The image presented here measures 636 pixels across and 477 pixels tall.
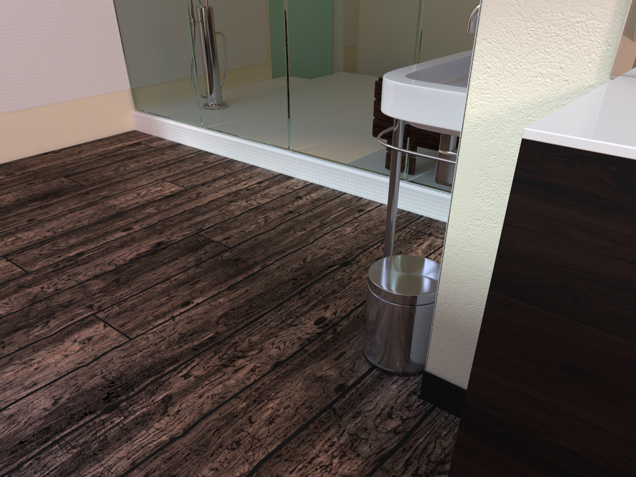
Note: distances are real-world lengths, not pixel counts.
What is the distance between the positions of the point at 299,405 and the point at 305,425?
0.07m

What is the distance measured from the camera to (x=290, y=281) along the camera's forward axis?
196 centimetres

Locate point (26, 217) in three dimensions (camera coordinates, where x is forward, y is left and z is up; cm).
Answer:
(244, 129, 19)

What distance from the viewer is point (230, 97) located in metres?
2.95

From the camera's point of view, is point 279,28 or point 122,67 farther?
point 122,67

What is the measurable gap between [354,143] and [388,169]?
209 millimetres

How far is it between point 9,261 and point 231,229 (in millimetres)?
852

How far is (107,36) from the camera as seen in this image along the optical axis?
3286mm

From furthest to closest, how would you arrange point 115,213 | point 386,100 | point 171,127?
point 171,127, point 115,213, point 386,100

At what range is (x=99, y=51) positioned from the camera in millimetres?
3277

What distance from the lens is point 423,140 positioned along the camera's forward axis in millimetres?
2307

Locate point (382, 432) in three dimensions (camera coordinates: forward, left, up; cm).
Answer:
(136, -16, -43)

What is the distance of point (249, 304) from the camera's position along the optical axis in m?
1.83

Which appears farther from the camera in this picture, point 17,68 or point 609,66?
point 17,68

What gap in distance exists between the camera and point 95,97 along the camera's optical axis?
11.0 feet

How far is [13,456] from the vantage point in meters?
1.30

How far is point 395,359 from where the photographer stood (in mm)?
1500

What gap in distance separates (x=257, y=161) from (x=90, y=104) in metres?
1.18

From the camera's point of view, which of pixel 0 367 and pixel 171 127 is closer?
pixel 0 367

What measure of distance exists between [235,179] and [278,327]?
1.31 m

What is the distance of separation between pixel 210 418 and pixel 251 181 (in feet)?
5.32

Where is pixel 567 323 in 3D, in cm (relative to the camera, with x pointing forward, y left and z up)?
(66, -30, -8)

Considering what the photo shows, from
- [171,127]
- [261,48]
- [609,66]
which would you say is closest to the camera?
[609,66]
